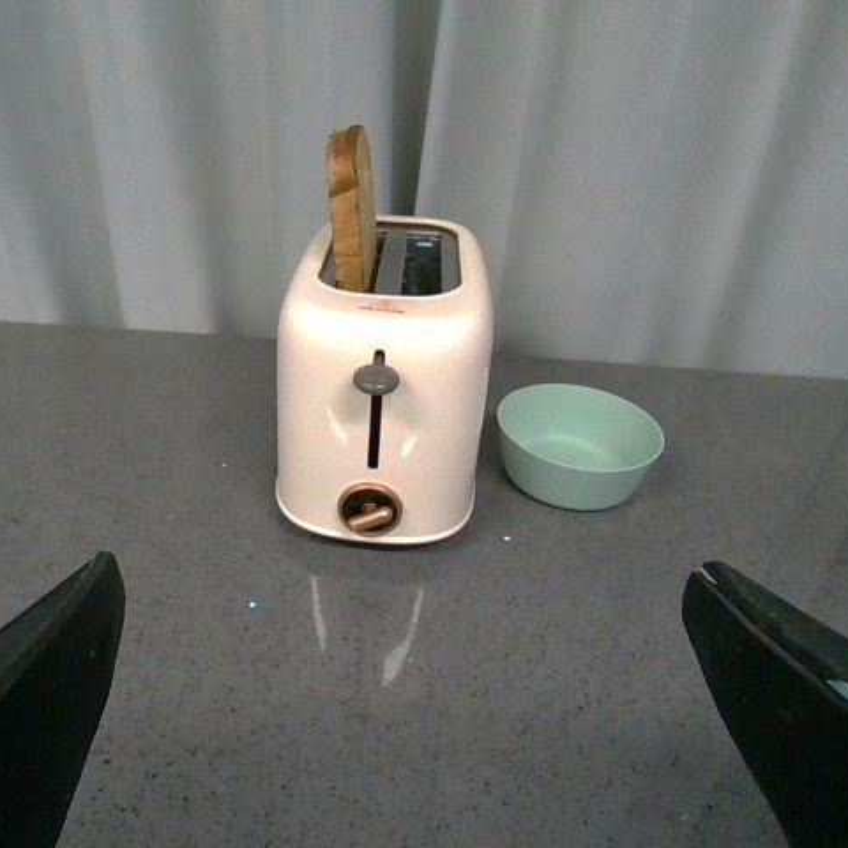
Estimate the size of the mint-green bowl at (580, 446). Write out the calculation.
Physical size ≈ 11.3 cm
Opposite edges: (502, 446), (663, 446)
Apparent size = 663 - 502 = 161 px
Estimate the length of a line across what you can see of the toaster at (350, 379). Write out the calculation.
Physical size ≈ 12.0 cm
Opposite edges: (277, 379), (486, 381)
Apparent size = sqrt((486 - 277)^2 + (381 - 379)^2) = 209 px
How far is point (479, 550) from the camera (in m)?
0.464
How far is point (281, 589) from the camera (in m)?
0.430
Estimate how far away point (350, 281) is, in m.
0.435
